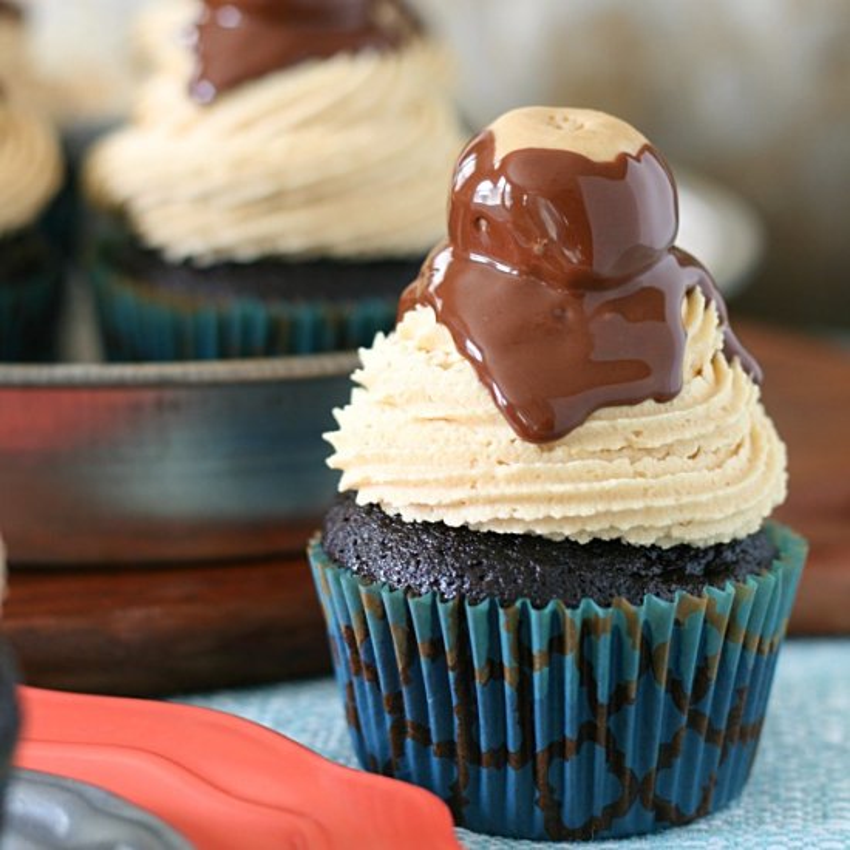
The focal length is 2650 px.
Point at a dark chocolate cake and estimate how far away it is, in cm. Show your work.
Position in the image: (527, 561)
Opposite edges: (323, 546), (765, 567)
Size in pixels = √((765 - 323)² + (567 - 546)²) = 442 px
Physical size ≈ 6.2 cm
Depth = focal length × physical size / size in pixels = 2650 × 6.2 / 442 = 37.2 cm
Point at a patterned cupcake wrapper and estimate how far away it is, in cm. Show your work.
Position in the image: (560, 700)
Opposite edges: (342, 691), (764, 700)
Size in pixels = √((764 - 342)² + (700 - 691)²) = 422 px
Physical size ≈ 5.9 cm
Depth = focal length × physical size / size in pixels = 2650 × 5.9 / 422 = 37.0 cm
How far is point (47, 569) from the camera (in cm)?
45.1
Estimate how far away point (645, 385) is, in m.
0.365
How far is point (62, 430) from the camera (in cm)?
44.1
